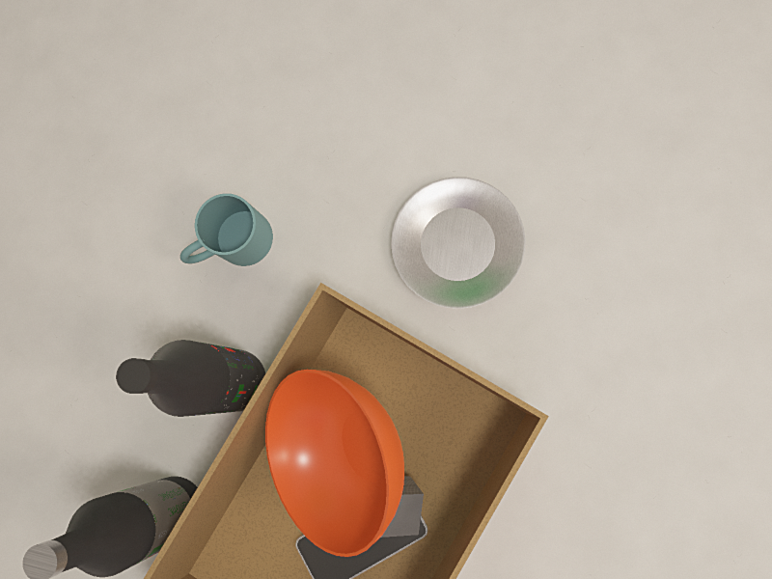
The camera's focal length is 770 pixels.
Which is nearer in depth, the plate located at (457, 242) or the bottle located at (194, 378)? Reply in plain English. The bottle is in front.
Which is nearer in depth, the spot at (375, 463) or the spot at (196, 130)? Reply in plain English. The spot at (375, 463) is in front.
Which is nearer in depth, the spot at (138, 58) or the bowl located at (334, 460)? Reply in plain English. The bowl located at (334, 460) is in front.
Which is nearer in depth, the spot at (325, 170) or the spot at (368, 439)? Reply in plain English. The spot at (368, 439) is in front.
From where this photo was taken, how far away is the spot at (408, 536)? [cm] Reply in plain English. Maybe 89.2 cm.
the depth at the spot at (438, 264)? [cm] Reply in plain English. 93.7 cm or so.
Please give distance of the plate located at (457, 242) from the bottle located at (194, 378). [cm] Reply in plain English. Close to 36.9 cm.
